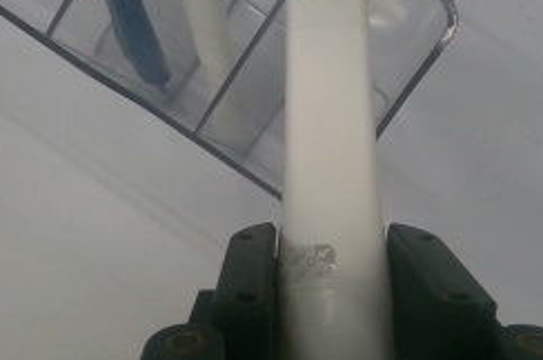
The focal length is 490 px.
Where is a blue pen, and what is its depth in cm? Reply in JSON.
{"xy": [134, 34], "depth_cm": 18.1}
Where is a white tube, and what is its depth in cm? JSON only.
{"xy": [334, 334], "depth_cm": 8.2}
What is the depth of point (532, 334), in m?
0.070
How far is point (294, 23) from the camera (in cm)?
9.6
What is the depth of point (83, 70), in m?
0.222
